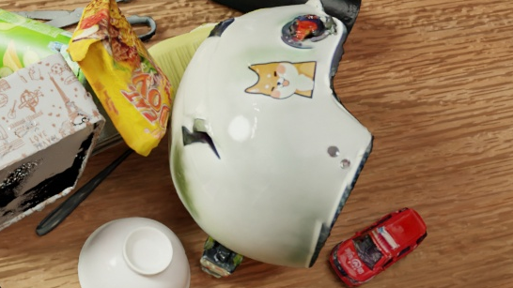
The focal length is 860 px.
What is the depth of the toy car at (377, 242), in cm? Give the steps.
Opposite edges: (335, 273), (422, 217)
True span ≈ 11.2 cm
Apparent span = √((422 − 335)² + (273 − 217)²) = 103 px
Distance from the camera = focal length × true span / apparent span = 860 × 11.2 / 103 = 93.5 cm
